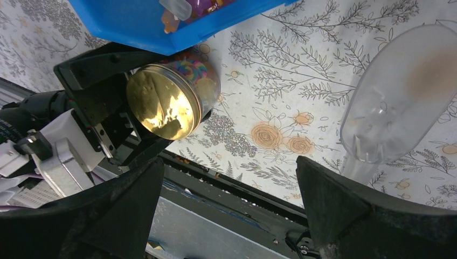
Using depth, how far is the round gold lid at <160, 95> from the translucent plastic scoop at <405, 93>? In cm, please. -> 22 cm
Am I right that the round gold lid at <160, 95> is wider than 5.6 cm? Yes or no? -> yes
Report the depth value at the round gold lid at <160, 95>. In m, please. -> 0.23 m
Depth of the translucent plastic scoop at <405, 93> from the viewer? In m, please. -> 0.20 m
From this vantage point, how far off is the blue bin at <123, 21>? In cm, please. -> 16 cm
